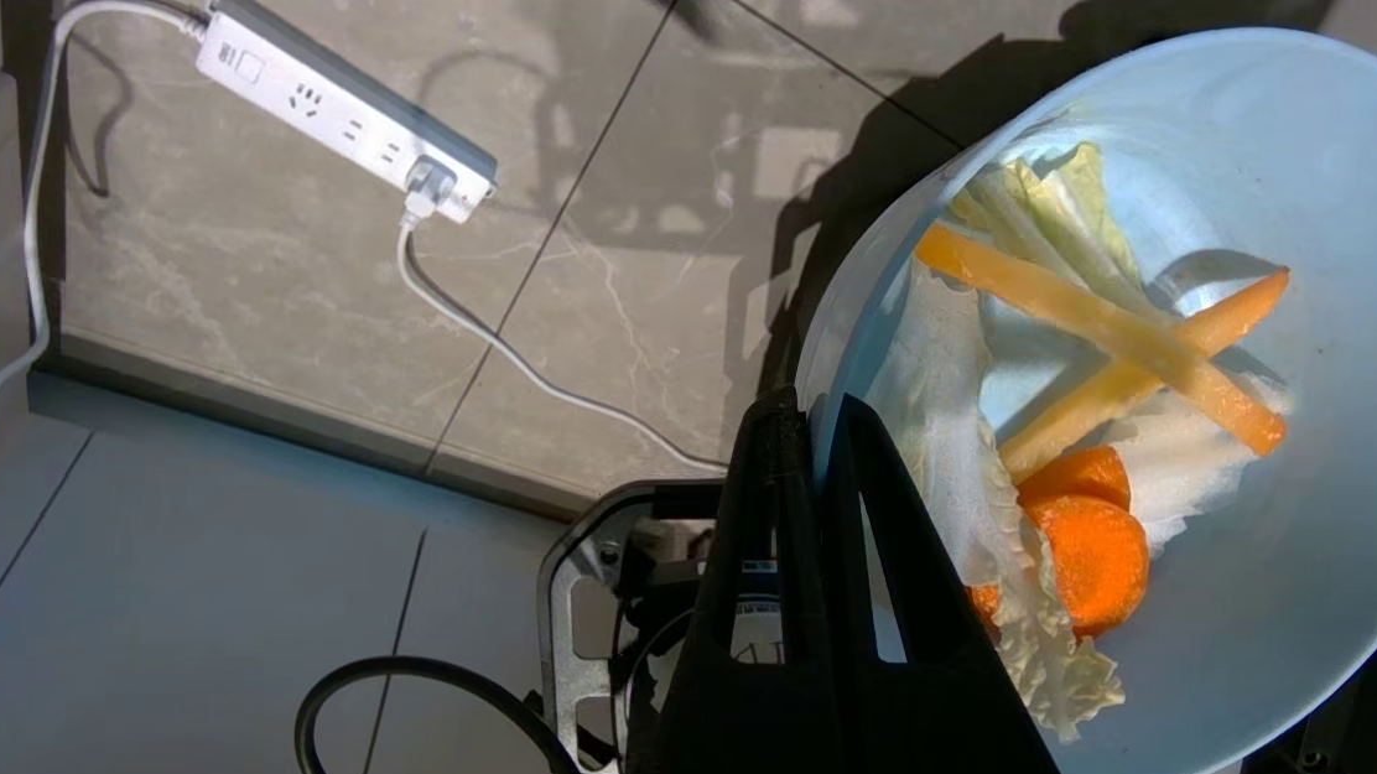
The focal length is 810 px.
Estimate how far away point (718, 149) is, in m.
0.670
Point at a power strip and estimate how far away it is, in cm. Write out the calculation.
Pixel: (263, 60)
Endpoints: (325, 145), (366, 76)
Size in pixels = √((366 - 325)² + (145 - 76)²) = 80 px
Physical size ≈ 6.2 cm
Distance from the camera = focal length × physical size / size in pixels = 810 × 6.2 / 80 = 62.8 cm
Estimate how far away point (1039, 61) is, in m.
0.621
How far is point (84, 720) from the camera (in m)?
0.636
